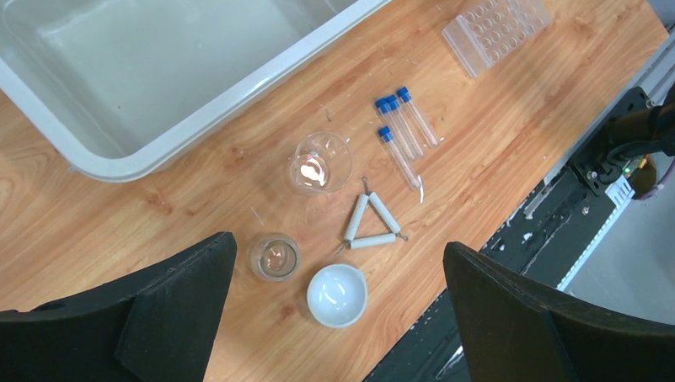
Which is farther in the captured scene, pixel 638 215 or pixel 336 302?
pixel 638 215

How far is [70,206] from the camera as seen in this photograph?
0.332 meters

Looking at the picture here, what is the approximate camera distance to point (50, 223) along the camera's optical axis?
32.6 centimetres

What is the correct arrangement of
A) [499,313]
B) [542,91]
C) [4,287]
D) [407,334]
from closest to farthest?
[499,313]
[4,287]
[407,334]
[542,91]

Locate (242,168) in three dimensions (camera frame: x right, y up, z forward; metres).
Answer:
(-0.100, 0.023, 0.381)

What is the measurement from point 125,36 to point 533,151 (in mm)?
510

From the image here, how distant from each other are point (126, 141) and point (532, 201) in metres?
0.490

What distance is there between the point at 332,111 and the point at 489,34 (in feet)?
0.764

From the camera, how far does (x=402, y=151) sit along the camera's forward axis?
0.438 meters

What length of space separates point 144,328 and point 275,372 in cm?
32.5

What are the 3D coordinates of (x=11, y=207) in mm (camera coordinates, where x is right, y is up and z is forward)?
(-288, -15, 318)

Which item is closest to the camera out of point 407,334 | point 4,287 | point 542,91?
point 4,287

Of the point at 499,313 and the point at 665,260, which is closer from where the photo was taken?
the point at 499,313

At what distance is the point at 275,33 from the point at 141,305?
1.249ft

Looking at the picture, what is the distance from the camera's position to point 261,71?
250mm

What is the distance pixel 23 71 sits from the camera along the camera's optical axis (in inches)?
9.01

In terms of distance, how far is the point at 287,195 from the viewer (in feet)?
1.285

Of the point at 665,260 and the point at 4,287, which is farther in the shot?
the point at 665,260

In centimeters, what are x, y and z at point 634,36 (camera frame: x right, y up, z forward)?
(48.3, 25.1, 58.6)

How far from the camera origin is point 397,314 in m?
0.413

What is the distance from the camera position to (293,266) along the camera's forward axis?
31.5 cm

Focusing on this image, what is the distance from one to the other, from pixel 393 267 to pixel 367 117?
0.178 meters

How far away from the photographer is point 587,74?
0.545 metres
